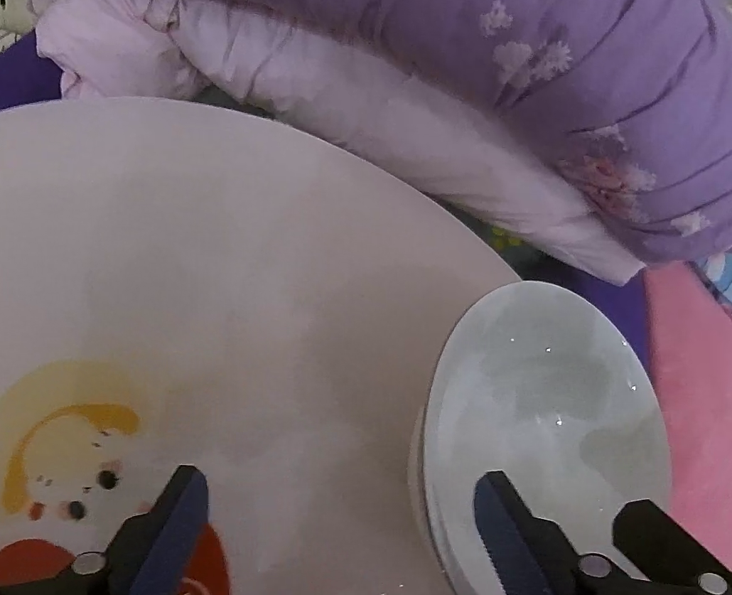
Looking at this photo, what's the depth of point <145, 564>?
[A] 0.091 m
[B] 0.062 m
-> B
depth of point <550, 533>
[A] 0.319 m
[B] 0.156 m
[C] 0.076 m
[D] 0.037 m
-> C
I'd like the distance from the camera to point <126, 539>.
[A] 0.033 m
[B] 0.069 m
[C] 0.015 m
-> B
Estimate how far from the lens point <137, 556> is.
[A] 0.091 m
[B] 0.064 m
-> B
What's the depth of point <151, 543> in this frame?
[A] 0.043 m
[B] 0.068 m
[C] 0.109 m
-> B
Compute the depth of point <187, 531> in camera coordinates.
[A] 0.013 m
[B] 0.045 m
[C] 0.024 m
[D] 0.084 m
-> D
